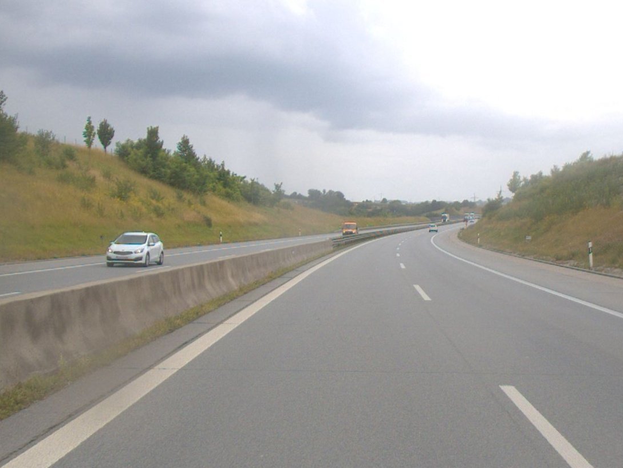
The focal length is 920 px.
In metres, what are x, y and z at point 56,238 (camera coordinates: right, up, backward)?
(-15.51, -0.29, -57.80)

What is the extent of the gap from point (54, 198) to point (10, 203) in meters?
10.5

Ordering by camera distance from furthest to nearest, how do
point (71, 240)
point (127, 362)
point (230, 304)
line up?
1. point (71, 240)
2. point (230, 304)
3. point (127, 362)

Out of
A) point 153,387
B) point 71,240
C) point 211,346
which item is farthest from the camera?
point 71,240

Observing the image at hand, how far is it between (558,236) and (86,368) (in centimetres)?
5423

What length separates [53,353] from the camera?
9.94 metres

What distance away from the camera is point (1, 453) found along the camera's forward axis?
6.49 metres

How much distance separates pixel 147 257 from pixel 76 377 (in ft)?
112

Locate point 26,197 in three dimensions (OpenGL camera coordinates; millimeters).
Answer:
(-19874, 2456, -66531)

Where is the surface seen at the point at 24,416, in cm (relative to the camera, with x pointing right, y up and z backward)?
(-234, -142, -779)

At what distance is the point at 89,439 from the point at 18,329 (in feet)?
8.96

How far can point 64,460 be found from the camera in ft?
20.6

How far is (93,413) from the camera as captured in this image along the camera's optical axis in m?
7.86

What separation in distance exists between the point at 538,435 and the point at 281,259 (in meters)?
28.5

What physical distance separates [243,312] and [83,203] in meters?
62.3

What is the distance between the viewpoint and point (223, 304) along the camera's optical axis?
18.8 metres

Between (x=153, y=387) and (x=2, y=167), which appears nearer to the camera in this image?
(x=153, y=387)

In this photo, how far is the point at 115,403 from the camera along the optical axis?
8302 millimetres

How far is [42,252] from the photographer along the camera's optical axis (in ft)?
171

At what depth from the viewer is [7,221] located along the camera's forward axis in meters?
54.6

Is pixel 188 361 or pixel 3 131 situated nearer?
pixel 188 361

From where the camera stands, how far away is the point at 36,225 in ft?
192

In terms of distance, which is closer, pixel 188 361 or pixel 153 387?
pixel 153 387
